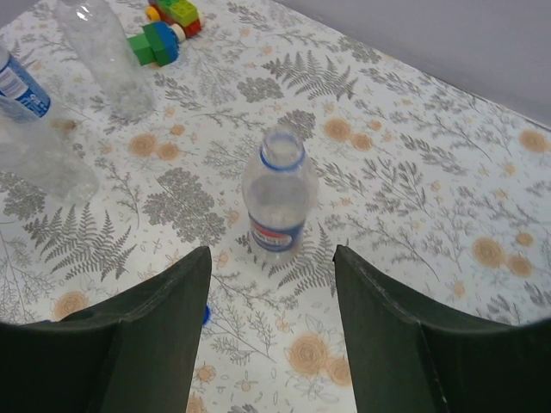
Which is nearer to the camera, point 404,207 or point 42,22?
point 404,207

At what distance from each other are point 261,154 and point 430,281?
302 millimetres

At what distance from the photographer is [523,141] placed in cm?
49.6

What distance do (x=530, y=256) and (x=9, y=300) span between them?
65.6cm

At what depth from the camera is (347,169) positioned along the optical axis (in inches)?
18.83

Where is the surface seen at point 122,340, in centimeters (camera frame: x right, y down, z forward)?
(-2.9, 2.5, 6.4)

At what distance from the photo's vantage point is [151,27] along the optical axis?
0.543m

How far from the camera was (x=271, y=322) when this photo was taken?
0.400 meters

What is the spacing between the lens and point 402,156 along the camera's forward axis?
0.487 meters

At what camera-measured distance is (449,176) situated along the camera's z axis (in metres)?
0.474

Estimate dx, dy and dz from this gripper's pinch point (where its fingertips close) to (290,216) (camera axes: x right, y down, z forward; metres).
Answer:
(0.014, -0.014, 0.134)

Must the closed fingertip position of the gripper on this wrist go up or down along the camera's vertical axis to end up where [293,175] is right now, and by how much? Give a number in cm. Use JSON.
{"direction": "up", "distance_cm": 4.4}

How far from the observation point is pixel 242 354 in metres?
0.386

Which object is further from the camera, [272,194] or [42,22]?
[42,22]

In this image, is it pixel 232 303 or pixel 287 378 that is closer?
pixel 287 378

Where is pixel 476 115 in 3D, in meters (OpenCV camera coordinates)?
(0.308, -0.145, 0.514)

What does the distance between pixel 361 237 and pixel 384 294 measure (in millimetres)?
358

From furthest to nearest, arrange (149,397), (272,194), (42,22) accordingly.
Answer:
(42,22)
(272,194)
(149,397)

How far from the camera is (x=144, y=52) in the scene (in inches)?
20.98

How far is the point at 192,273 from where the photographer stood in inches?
4.57

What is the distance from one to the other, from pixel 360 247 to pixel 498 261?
0.581 feet

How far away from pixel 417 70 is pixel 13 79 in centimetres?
56.7

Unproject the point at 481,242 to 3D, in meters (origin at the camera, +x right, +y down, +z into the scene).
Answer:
(0.268, 0.042, 0.437)

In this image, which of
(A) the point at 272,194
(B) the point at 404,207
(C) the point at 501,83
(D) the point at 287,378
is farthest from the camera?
(C) the point at 501,83

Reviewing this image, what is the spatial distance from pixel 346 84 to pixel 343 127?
8.4 centimetres

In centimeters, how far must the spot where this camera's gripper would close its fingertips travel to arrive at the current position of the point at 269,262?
27.9

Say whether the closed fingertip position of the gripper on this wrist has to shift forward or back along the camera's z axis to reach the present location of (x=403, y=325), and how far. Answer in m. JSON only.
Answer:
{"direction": "back", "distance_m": 0.078}
